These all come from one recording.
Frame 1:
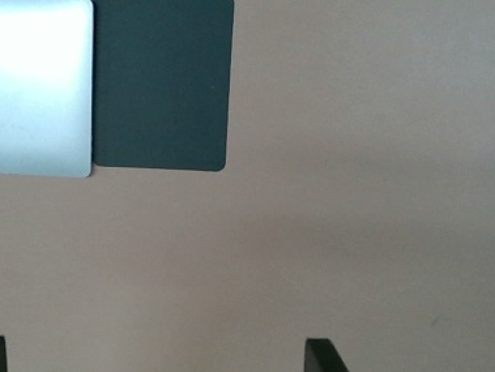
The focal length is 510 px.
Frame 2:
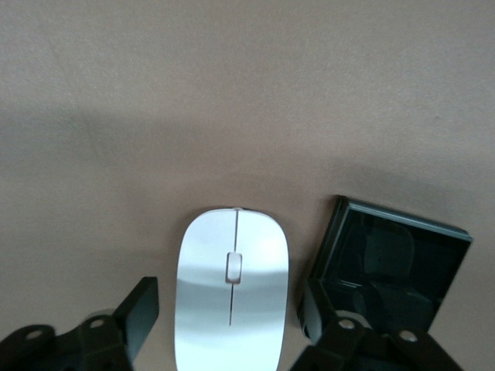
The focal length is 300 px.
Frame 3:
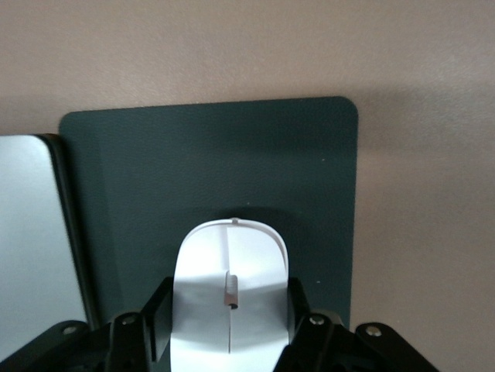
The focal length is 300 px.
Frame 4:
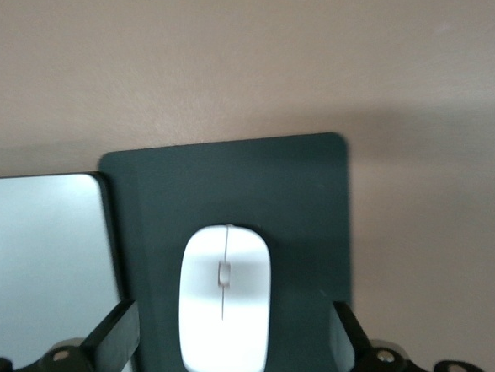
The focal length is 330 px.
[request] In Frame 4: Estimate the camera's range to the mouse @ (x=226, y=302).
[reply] 20.3 centimeters.
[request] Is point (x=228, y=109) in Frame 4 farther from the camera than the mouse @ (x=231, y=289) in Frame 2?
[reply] Yes.
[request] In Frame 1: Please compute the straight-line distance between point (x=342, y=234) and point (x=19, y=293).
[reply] 41.9 centimeters.
